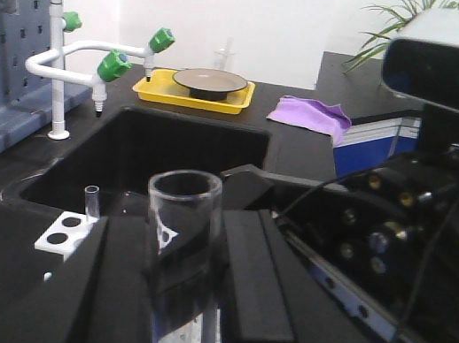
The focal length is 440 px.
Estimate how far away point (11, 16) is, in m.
0.928
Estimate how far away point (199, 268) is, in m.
0.106
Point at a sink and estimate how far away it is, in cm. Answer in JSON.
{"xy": [175, 147], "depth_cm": 115.5}
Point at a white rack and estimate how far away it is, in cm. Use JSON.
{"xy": [60, 236], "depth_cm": 50.2}
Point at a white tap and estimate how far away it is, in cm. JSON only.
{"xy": [75, 75], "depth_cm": 75.3}
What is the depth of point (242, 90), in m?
1.328
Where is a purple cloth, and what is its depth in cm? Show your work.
Pixel: (308, 114)
Edges: (279, 102), (347, 130)
Apparent span = sqrt((347 - 279)^2 + (130 - 102)^2) = 74 px
True span ≈ 21.1 cm
Distance = focal length * true span / apparent span = 440 * 21.1 / 74 = 125.5 cm
